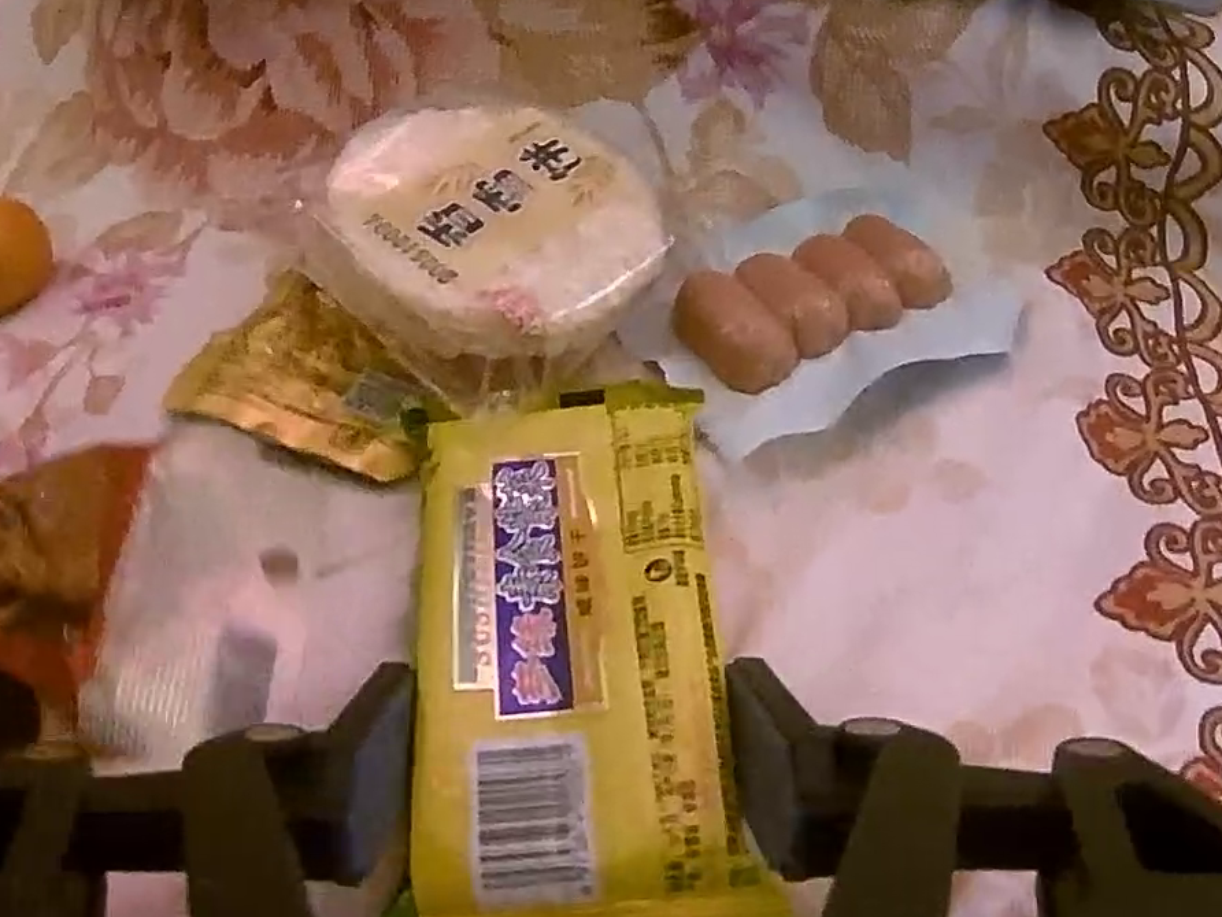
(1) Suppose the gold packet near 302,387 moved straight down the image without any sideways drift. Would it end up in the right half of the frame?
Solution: no
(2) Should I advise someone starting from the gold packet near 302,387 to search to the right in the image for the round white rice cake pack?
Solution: yes
